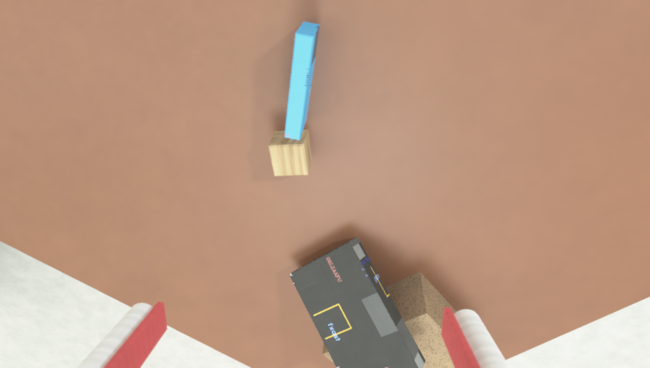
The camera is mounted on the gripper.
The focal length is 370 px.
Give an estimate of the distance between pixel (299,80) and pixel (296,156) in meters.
0.063
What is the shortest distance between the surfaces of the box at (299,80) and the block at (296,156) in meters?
0.009
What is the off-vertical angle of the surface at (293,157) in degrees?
90
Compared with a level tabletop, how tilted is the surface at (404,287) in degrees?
90
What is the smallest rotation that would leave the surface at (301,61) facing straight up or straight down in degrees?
0
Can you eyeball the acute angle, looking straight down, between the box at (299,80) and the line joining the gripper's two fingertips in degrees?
80
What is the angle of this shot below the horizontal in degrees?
56
